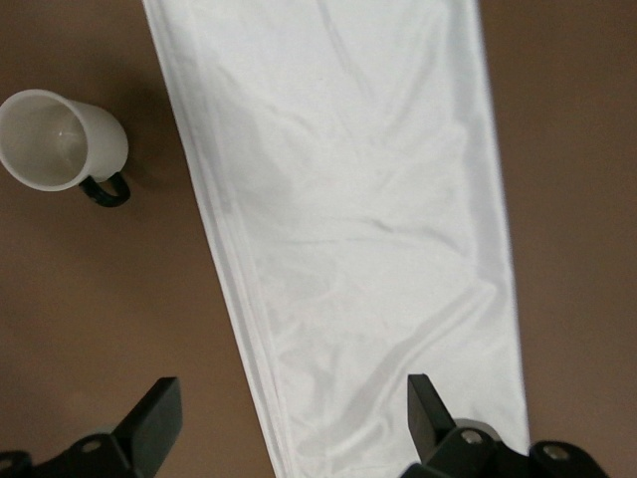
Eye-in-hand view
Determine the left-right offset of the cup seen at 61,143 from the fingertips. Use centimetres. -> Left by 28.3 cm
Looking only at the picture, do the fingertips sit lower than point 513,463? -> No
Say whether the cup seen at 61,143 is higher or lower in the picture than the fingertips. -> Higher
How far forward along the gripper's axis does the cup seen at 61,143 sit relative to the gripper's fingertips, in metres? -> 0.293 m
